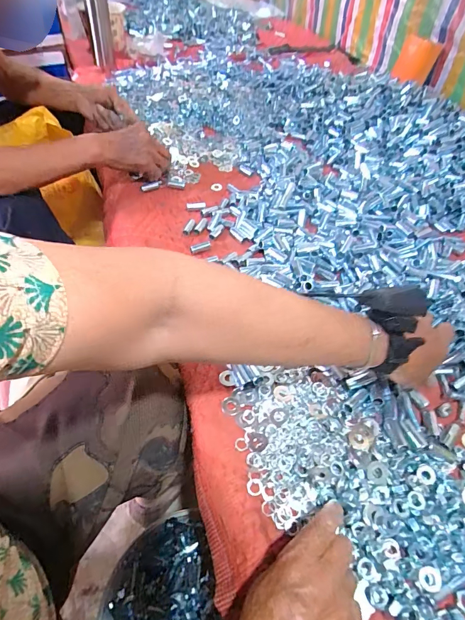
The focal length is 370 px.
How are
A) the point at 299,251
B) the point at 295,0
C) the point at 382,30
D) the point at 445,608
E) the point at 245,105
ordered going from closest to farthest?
the point at 445,608
the point at 299,251
the point at 245,105
the point at 382,30
the point at 295,0

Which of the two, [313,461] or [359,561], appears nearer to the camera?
[359,561]

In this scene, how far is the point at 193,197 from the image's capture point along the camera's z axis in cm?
68.3

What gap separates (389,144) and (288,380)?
0.646 m

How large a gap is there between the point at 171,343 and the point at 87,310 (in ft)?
0.256

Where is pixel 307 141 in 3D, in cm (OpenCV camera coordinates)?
(17.1, -38.2, 83.1)

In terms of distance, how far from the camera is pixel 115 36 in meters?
1.139

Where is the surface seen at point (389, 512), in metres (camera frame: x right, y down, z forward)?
(0.145, 0.187, 0.338)

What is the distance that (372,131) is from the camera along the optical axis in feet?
2.688

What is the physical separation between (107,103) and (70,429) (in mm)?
683

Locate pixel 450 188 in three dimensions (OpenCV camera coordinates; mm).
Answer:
(412, -230, 690)

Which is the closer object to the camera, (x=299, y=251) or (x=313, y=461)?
(x=313, y=461)

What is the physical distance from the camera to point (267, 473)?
36.5 cm

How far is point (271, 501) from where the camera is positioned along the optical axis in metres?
0.350

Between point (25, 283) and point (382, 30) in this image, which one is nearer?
point (25, 283)

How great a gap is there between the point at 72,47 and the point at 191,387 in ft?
4.190

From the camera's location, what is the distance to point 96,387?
1.279 ft

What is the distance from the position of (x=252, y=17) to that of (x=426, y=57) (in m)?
0.874

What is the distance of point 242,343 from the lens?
0.959ft

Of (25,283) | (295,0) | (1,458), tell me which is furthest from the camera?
(295,0)

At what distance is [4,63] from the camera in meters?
0.828

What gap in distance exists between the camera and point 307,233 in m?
0.605

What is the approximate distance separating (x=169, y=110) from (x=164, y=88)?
10.8 centimetres
